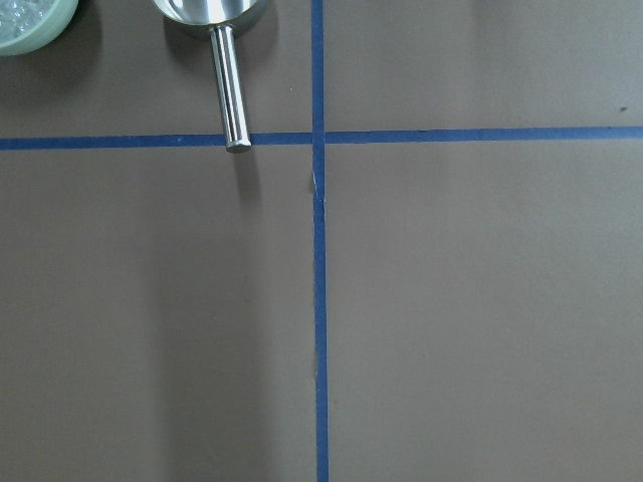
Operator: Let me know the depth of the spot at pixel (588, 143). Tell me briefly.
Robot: That's 391 millimeters.
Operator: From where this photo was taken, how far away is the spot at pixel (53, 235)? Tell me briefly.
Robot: Close to 397 millimeters.
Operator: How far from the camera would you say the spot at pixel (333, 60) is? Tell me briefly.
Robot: About 392 millimeters.
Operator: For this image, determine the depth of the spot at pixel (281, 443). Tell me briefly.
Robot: 395 millimeters, roughly.
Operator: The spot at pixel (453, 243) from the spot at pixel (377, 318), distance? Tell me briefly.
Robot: About 91 millimeters, straight-line.
